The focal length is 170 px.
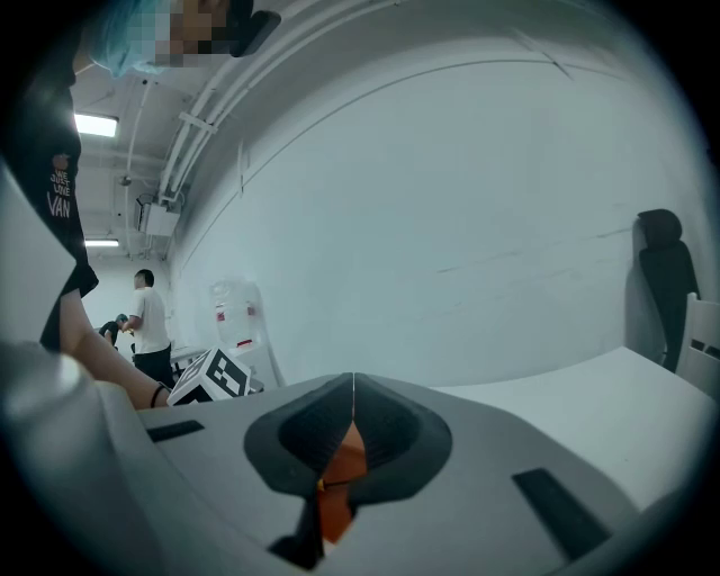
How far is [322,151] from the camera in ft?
2.576

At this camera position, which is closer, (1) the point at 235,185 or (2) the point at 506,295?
(2) the point at 506,295

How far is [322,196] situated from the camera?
0.795m

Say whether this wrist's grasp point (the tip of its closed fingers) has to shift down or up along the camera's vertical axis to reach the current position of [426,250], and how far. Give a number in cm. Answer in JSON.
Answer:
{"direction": "up", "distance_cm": 19.4}

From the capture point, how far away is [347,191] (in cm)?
73.7

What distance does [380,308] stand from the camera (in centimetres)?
70.3

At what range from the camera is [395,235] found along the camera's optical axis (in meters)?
0.660

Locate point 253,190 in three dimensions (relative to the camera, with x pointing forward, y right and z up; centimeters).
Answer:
(105.5, -79.0, 72.6)

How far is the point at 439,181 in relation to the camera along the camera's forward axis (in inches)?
22.43

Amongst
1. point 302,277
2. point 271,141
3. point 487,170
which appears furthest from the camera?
point 271,141

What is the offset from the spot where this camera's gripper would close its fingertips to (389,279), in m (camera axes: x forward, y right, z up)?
(0.574, 0.130, 0.085)

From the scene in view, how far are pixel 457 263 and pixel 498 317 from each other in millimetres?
252

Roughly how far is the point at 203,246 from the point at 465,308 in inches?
97.43

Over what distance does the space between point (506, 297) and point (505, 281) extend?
0.185 ft

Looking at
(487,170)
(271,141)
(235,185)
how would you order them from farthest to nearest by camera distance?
(235,185) > (271,141) > (487,170)

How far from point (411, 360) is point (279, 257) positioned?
885 mm

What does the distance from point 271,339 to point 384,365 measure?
0.755 m

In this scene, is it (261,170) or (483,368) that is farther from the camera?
(261,170)

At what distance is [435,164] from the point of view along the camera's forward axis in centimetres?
56.7

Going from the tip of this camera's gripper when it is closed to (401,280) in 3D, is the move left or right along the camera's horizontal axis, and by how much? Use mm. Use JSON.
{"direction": "right", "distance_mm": 172}

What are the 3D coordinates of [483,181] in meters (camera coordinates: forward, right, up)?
(0.498, 0.468, 0.401)

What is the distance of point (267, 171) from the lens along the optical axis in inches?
38.72

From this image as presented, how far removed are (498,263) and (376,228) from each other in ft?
1.612

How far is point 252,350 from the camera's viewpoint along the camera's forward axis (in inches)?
36.82

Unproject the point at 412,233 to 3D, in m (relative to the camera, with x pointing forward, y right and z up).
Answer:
(0.632, 0.207, 0.212)

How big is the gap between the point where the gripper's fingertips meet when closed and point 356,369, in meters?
0.741

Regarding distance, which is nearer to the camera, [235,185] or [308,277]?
[308,277]
